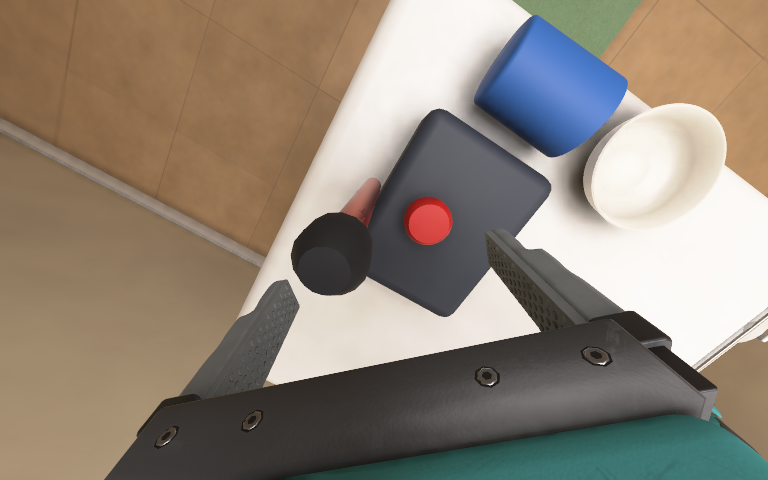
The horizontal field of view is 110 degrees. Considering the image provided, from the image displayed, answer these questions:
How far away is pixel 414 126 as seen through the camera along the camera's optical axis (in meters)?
0.298

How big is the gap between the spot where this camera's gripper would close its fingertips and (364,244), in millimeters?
69

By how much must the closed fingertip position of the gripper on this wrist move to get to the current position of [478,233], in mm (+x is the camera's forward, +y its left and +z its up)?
(111, -90, 24)

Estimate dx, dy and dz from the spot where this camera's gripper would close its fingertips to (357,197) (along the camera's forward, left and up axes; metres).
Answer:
(0.000, 0.016, 0.041)

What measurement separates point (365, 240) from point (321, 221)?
0.60 inches

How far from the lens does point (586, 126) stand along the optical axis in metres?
0.223

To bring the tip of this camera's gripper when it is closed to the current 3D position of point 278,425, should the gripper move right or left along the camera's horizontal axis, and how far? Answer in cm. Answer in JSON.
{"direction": "left", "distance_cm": 2.3}

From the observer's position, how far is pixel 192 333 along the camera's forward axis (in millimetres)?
817

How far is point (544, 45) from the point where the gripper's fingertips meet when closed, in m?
0.213

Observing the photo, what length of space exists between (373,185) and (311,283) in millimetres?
138

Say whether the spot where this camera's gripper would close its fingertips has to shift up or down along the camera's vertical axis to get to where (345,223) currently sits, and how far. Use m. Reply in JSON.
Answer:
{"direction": "up", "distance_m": 0.023}

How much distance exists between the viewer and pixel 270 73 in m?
1.048

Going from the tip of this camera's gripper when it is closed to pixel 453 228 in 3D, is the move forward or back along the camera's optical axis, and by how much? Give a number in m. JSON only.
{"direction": "forward", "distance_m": 0.111}

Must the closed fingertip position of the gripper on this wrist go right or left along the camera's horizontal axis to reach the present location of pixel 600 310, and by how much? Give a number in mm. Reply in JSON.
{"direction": "right", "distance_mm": 59}

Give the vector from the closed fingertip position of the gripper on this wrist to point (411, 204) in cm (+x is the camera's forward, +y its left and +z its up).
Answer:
(9.4, -2.3, 5.0)

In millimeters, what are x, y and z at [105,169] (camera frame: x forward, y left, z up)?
(1197, 1235, 313)

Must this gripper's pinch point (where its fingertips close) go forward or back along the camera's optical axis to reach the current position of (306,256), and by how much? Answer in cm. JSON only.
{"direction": "back", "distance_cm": 7.3}

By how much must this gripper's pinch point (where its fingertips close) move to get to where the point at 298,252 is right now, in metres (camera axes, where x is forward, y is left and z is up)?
(-0.071, 0.027, 0.014)

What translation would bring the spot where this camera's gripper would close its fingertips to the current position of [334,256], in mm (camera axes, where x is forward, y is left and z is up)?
(-73, 16, 13)
